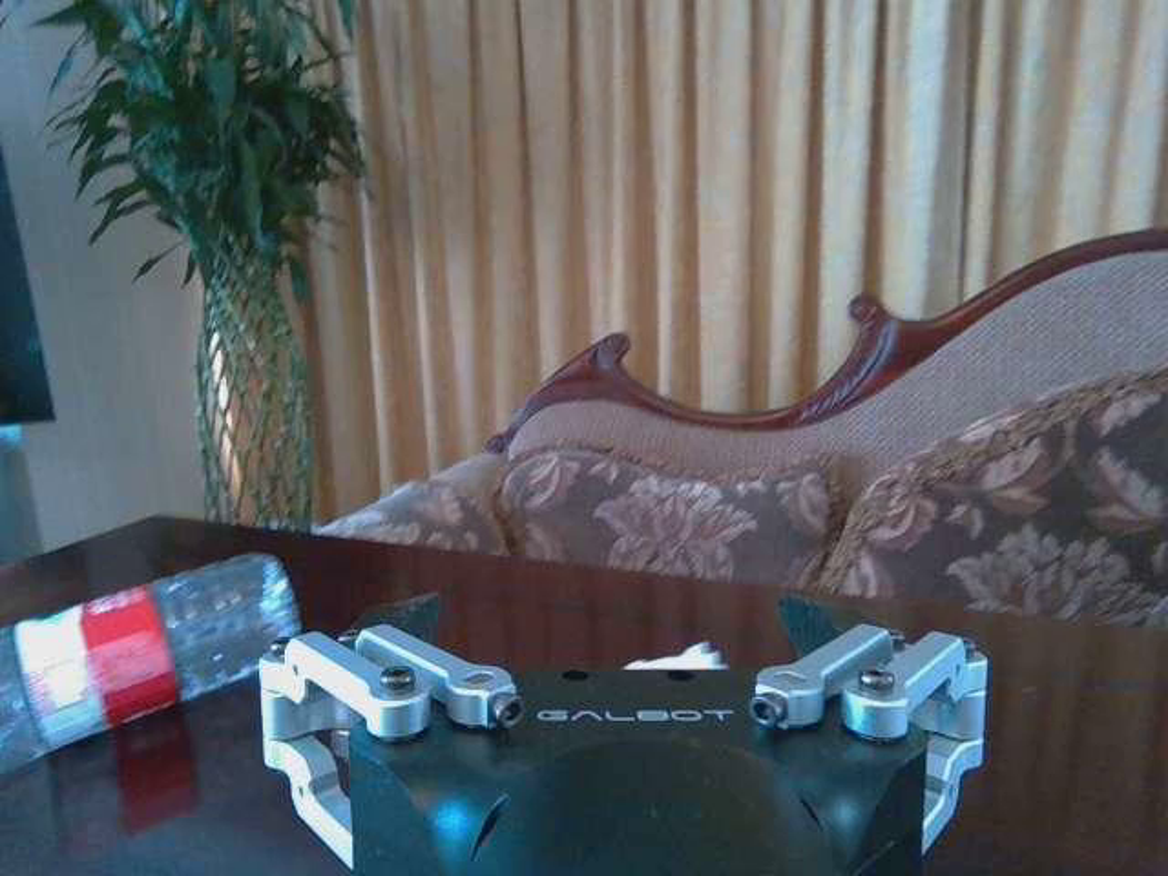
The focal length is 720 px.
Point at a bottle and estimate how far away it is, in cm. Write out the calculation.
Location: (130, 657)
Opposite edges: (113, 595), (157, 707)
Apparent size = √((157 - 113)² + (707 - 595)²) = 120 px
Real size ≈ 5.9 cm
Distance = focal length · real size / apparent size = 720 · 5.9 / 120 = 35.4 cm
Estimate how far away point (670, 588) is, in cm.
47.5
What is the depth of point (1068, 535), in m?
1.154
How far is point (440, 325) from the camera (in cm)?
245.6
